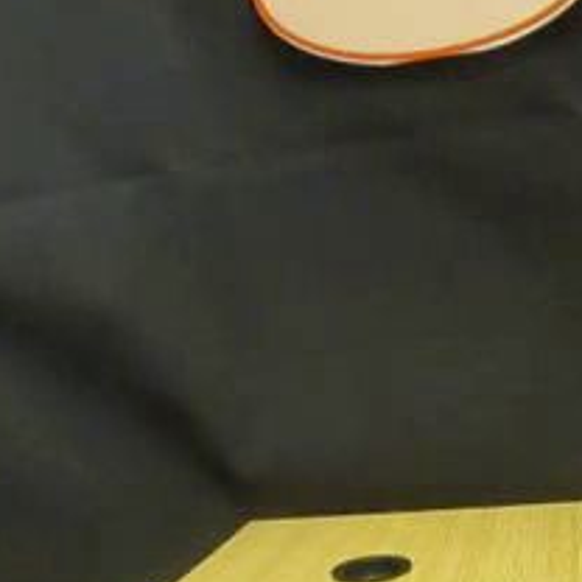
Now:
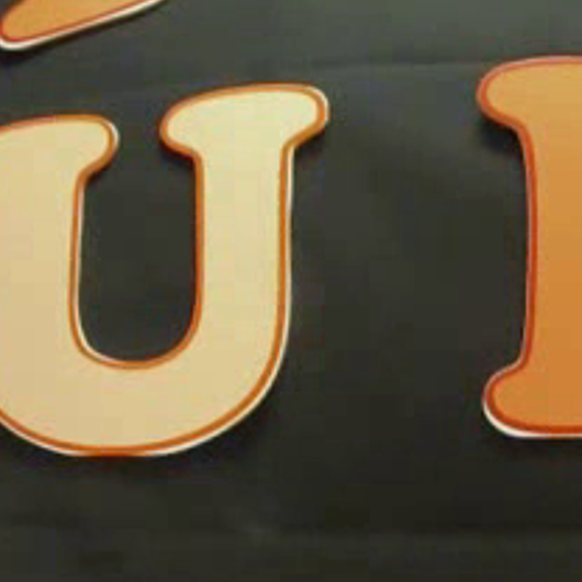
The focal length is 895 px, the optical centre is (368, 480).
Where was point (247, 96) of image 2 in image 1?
out of view
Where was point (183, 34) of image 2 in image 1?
out of view
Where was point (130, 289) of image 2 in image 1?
out of view
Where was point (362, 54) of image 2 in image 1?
out of view
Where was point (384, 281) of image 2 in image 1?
out of view
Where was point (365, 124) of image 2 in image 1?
out of view
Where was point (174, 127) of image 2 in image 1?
out of view
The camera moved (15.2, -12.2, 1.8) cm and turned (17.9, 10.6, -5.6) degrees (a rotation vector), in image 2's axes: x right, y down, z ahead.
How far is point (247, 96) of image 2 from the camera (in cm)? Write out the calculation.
In image 1: out of view, so can't triangulate
Estimated depth ~ 64.5 cm
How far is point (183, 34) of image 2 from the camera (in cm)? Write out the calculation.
In image 1: out of view, so can't triangulate
Estimated depth ~ 66.5 cm
